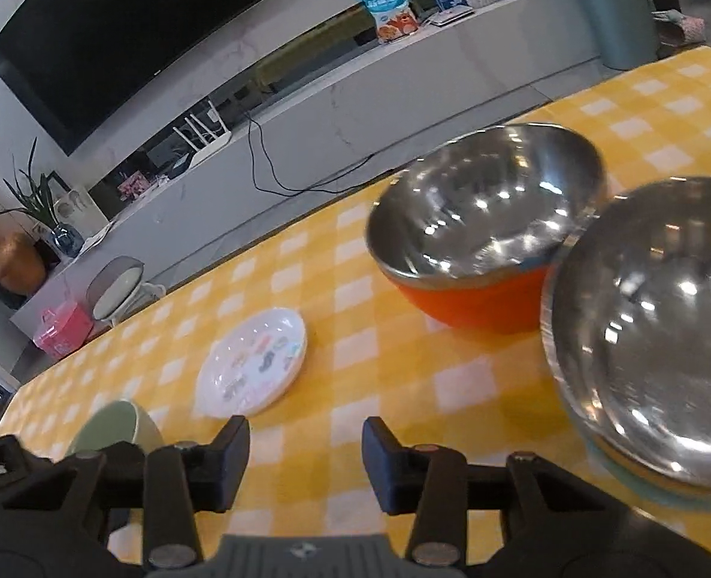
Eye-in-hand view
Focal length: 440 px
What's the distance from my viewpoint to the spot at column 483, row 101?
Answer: Estimated at 138.7cm.
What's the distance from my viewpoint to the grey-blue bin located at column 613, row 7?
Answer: Estimated at 97.1cm.
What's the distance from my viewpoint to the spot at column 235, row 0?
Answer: Estimated at 127.6cm.
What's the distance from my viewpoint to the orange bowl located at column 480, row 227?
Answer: Estimated at 23.4cm.
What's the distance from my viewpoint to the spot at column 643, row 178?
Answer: Estimated at 24.5cm.
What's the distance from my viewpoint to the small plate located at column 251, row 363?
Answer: Estimated at 31.1cm.
